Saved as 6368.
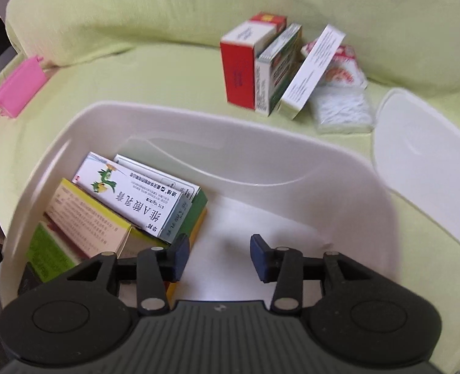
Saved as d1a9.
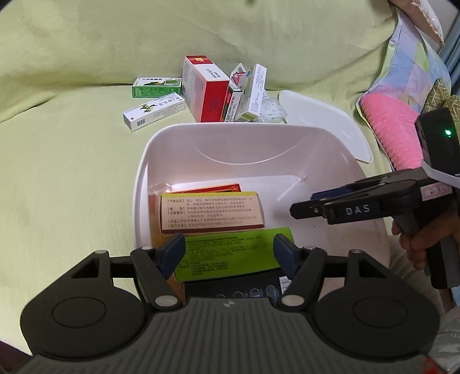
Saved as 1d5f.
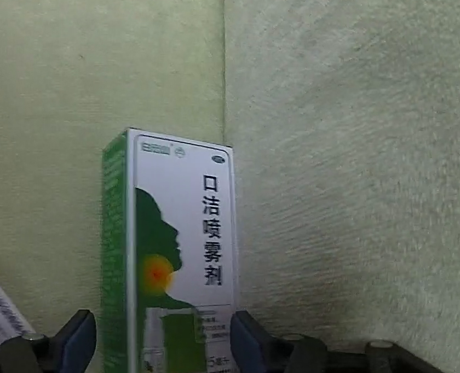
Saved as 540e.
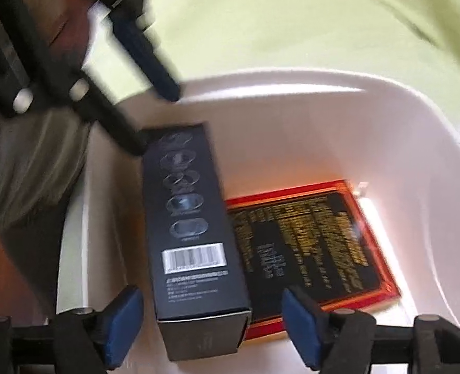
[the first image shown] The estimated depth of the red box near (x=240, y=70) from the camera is 25.5 cm.
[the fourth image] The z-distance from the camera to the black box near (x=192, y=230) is 19.5 cm.
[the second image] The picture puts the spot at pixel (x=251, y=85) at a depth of 37.6 cm.
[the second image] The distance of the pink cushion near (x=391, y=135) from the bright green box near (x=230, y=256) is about 63.6 cm.
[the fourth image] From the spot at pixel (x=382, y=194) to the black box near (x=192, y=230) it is 17.7 cm.
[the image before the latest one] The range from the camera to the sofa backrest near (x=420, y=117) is 11.1 cm.
